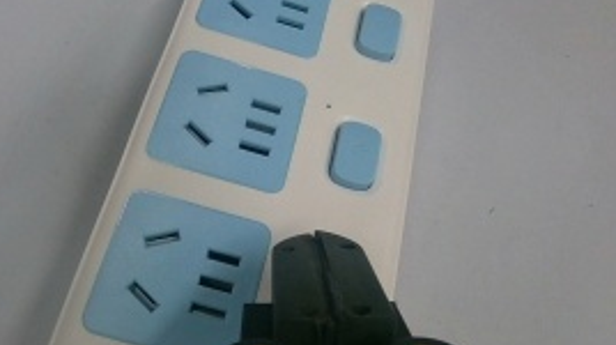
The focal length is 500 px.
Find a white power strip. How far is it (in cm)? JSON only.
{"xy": [267, 157], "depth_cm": 12.6}
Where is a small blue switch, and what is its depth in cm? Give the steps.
Pixel: (357, 152)
Opposite edges: (335, 152), (377, 160)
Size in the image = sqrt((377 - 335)^2 + (160 - 152)^2) = 43 px
Real size: about 1.2 cm
Distance from the camera = focal length * real size / size in the image = 500 * 1.2 / 43 = 14.0 cm
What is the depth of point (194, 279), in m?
0.113
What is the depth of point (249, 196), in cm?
12.2
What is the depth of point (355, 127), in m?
0.132
